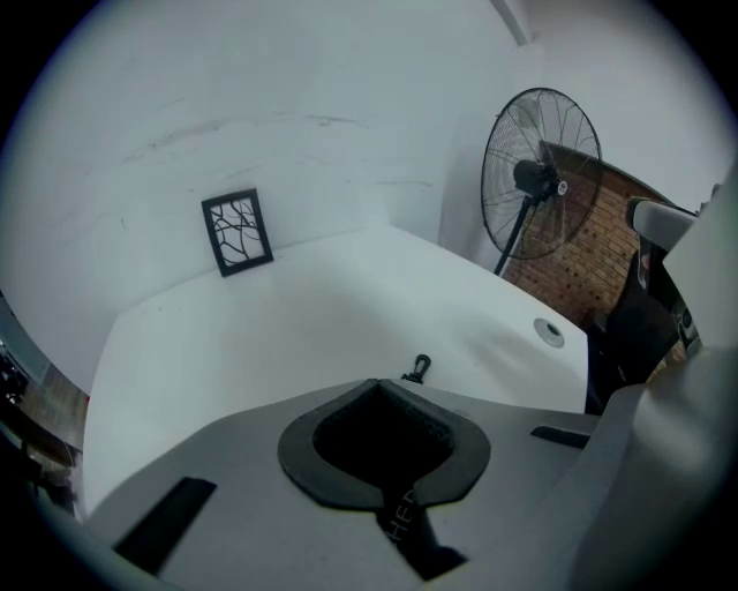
<question>Compared with the small dark clasp at (416,368), is the point at (403,315) closer to the camera?</question>
<answer>No</answer>
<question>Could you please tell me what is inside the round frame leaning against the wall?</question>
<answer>The frame is actually rectangular, and it holds a dark branch-like pattern on a light background.</answer>
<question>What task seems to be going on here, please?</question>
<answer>The gripper seems to be handling or reaching for a black item with a clip at the tabletop, though the exact task isn't clear.</answer>
<question>Tell me the distance from the viewpoint to the point at (408,178).</question>
<answer>499 mm</answer>
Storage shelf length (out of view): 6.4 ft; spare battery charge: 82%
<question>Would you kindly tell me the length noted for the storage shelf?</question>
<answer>6.4 ft</answer>
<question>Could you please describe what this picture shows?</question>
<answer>A wide-angle view over a grey gripper shows a white table against a pale wall, with a dark framed decoration at the back, a small black clip near the gripper, and a black fan standing to the right.</answer>
